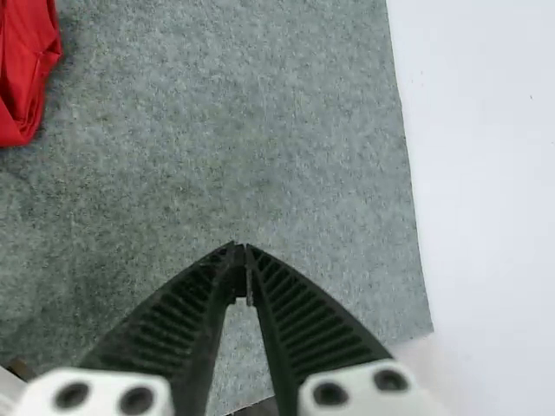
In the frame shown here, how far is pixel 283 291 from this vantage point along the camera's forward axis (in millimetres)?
113

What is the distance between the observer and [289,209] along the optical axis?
406 millimetres

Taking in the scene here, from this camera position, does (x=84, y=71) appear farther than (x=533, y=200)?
No

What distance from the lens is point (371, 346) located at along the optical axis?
3.55 inches

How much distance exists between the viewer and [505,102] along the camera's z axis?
16.96 inches

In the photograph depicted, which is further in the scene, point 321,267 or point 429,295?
point 429,295

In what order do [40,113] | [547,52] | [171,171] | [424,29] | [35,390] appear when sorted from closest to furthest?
[35,390], [40,113], [171,171], [547,52], [424,29]

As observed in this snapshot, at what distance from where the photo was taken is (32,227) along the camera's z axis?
0.906ft

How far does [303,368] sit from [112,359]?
4.0 centimetres

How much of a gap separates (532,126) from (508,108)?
32 millimetres

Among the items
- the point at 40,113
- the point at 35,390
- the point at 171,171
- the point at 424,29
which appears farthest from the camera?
the point at 424,29

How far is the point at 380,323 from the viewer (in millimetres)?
459

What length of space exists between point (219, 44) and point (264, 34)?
59 mm

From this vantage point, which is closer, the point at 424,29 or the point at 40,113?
the point at 40,113

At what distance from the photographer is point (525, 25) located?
409 millimetres

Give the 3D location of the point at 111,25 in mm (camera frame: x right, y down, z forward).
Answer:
(-132, -145, 324)

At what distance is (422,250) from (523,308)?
0.13 m

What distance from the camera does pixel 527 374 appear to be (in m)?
0.42

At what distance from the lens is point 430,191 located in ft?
1.66

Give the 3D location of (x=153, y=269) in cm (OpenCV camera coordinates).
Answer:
(-9.6, 5.4, 32.1)

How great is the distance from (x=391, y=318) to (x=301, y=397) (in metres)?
0.43

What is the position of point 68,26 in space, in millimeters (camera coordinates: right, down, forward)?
(-158, -136, 305)

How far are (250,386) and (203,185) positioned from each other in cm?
18.6
